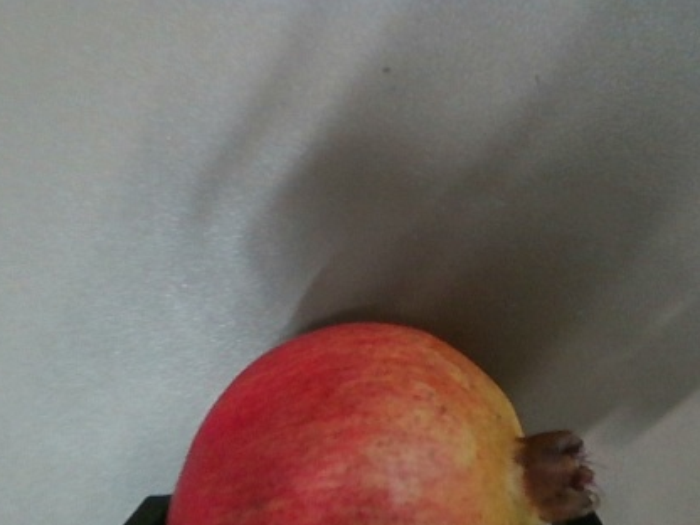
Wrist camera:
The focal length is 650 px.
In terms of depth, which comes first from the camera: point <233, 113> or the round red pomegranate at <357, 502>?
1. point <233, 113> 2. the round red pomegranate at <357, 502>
2. the round red pomegranate at <357, 502>
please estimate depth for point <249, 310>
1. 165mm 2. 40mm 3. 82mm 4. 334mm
1. 165mm
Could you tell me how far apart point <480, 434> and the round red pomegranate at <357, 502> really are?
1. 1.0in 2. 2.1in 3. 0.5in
1. 1.0in
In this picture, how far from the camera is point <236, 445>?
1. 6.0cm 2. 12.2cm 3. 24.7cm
2. 12.2cm
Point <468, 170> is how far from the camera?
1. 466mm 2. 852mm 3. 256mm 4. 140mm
4. 140mm
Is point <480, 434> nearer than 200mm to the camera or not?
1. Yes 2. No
1. Yes
